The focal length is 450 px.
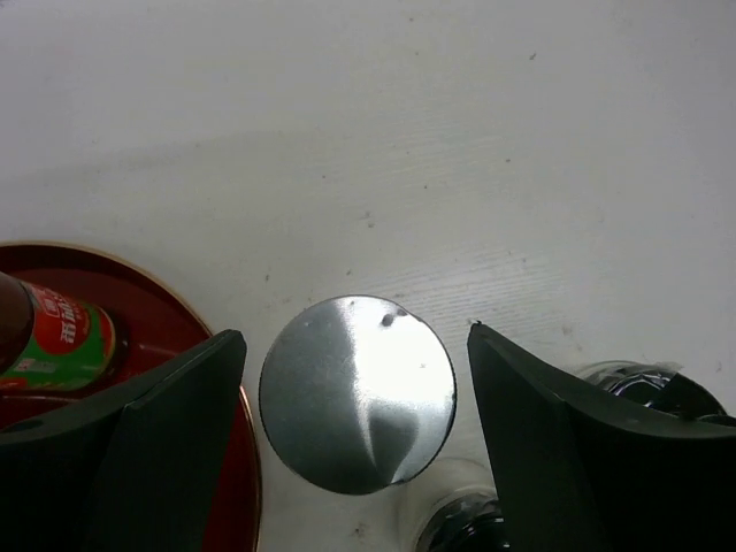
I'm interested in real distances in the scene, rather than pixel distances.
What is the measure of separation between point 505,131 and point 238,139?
0.621ft

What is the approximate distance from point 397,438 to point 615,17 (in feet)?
1.237

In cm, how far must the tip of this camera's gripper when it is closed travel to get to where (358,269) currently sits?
14.7

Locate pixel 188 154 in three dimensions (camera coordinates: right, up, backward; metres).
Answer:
(-0.128, 0.088, -0.316)

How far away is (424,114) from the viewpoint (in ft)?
1.062

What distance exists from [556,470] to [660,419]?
1.9 centimetres

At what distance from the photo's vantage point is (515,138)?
318 mm

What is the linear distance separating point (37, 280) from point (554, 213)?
0.343m

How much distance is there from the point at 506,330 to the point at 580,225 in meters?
0.089

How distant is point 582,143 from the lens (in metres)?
0.317

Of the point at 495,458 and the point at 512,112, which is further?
the point at 512,112

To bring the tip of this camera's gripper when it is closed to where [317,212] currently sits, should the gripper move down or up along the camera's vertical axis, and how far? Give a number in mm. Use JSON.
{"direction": "up", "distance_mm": 65}

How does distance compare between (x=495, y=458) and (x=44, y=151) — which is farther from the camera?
(x=44, y=151)

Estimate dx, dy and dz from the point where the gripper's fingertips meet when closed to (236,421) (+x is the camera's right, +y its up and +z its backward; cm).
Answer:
(-7.0, -6.0, -10.4)

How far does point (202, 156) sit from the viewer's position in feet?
1.036

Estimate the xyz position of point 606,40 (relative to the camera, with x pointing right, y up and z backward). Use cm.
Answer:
(18.0, 18.2, -34.0)

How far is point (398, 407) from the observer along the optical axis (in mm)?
130

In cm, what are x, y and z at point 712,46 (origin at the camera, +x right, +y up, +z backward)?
(25.9, 17.7, -33.8)

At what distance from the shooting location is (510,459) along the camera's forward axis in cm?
10.6

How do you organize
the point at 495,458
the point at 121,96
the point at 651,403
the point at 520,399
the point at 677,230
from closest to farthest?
the point at 520,399 < the point at 495,458 < the point at 651,403 < the point at 677,230 < the point at 121,96

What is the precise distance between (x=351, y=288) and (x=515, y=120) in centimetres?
17.0

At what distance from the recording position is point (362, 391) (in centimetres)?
13.1

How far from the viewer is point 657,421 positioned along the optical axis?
0.070 metres

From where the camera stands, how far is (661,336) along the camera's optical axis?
0.924ft

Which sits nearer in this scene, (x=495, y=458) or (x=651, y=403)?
(x=495, y=458)

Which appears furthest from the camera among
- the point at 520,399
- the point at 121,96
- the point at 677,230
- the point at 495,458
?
the point at 121,96

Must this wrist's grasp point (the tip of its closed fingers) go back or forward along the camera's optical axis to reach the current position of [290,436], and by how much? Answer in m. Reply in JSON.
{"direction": "back", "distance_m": 0.022}
